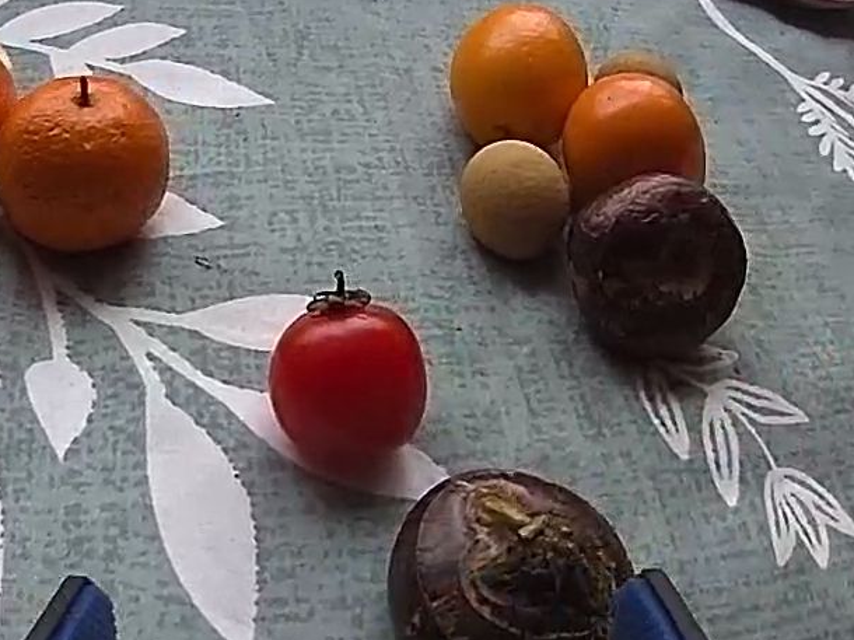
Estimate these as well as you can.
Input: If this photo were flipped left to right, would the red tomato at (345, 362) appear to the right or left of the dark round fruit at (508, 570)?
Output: right
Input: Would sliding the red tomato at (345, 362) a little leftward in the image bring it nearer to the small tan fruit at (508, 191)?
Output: no
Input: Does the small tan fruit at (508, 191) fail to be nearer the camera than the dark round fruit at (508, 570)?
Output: yes
